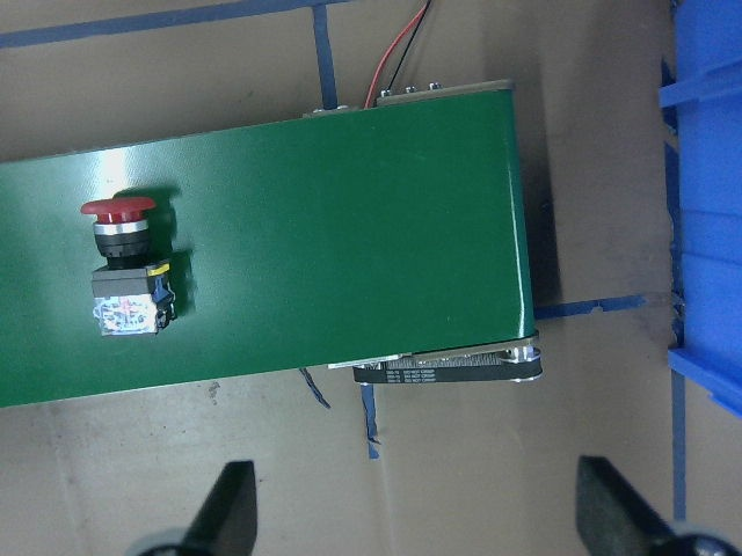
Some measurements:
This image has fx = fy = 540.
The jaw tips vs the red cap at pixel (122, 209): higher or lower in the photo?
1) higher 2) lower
2)
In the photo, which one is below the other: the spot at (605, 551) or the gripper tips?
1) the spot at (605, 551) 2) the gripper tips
1)
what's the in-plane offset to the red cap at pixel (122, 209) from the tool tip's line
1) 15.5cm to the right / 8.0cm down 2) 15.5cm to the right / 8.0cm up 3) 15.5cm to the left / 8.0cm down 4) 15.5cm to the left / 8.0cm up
4)
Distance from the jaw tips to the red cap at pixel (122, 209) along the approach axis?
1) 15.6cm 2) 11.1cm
1)
